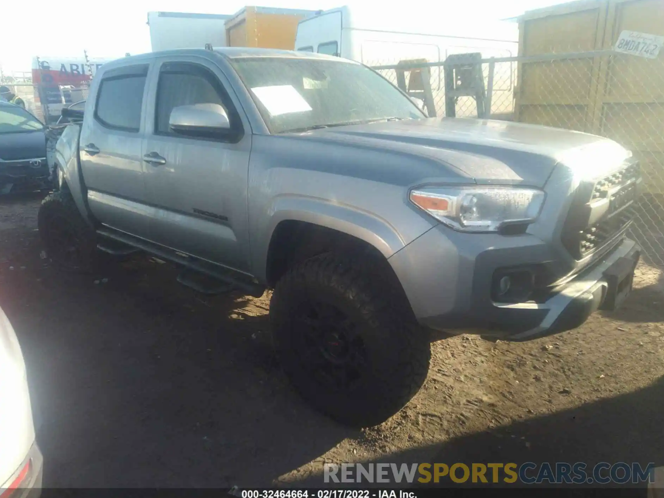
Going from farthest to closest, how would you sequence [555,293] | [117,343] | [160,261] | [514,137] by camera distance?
[160,261] > [117,343] > [514,137] > [555,293]

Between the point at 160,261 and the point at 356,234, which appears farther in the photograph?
the point at 160,261

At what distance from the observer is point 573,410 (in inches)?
113

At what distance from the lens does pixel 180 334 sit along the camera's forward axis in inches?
150

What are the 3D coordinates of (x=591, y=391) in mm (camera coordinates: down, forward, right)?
(798, 3019, 1450)

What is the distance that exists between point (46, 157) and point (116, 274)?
4688 millimetres

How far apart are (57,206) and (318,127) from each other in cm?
295

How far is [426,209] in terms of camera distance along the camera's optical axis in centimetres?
223

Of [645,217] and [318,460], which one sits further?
[645,217]

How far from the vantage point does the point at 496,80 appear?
9.13m

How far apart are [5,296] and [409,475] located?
3.80m

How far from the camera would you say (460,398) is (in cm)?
302

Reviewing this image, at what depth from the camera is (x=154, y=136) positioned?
3556 millimetres

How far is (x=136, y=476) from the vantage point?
2.45m

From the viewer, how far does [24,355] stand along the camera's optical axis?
3.52m

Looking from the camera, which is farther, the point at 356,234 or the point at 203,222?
the point at 203,222

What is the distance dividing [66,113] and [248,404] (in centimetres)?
447

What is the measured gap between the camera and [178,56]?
3.54 meters

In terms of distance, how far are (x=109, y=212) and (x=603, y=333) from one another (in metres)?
3.70

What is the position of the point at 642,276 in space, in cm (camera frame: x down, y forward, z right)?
(24, 462, 266)

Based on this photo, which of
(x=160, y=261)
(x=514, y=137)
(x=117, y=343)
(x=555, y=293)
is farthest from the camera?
(x=160, y=261)

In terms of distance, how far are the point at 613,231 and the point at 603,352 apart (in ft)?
3.37

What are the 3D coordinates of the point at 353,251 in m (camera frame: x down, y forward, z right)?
(0.01, 2.64, 0.10)
